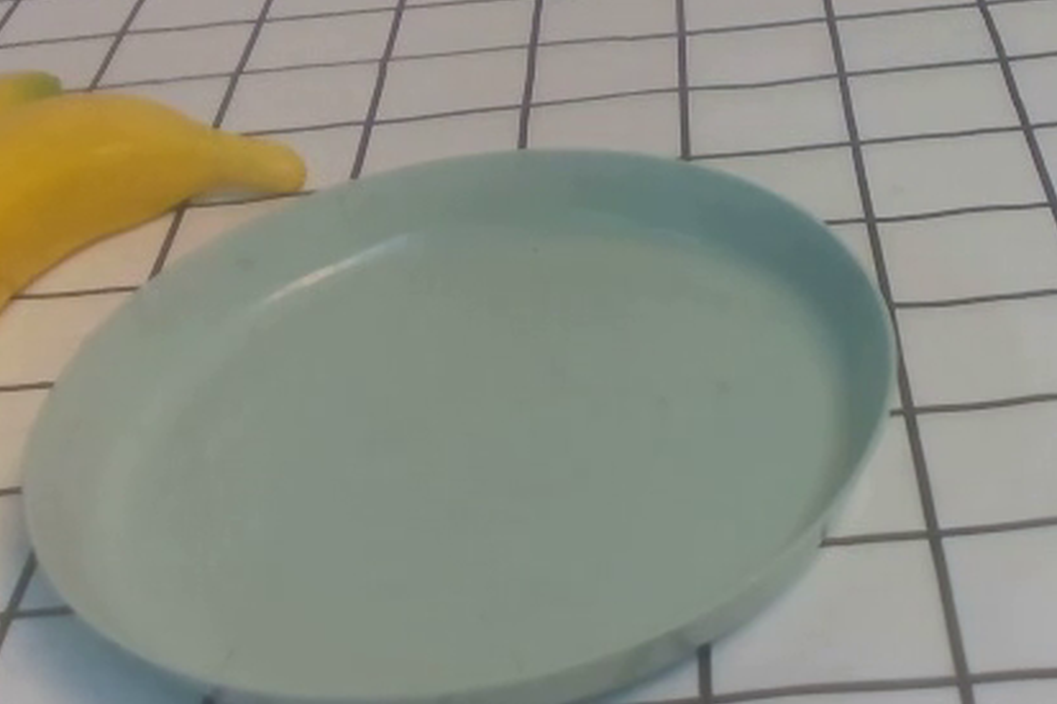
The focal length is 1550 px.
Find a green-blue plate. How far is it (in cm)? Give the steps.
Pixel: (454, 439)
Endpoints: (30, 528), (891, 356)
Apparent size = √((891 − 30)² + (528 − 356)²) = 878 px
Actual size ≈ 18.7 cm
Distance = focal length × actual size / apparent size = 1550 × 18.7 / 878 = 33.0 cm
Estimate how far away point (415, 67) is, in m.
0.499
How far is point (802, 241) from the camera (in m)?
0.384
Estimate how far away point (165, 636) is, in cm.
31.6
